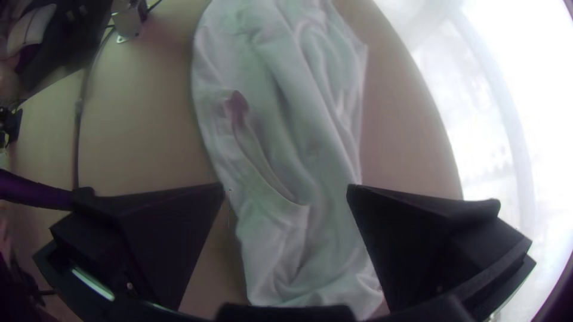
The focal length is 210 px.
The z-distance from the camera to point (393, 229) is 62 mm.
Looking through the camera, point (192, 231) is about 73 mm away.
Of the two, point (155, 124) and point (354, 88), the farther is point (354, 88).
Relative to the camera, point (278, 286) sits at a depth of 210 mm.
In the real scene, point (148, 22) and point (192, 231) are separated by 425 mm, point to point.
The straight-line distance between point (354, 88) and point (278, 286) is 318 mm.
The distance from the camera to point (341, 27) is 370 mm.
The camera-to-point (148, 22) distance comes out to 296 mm.
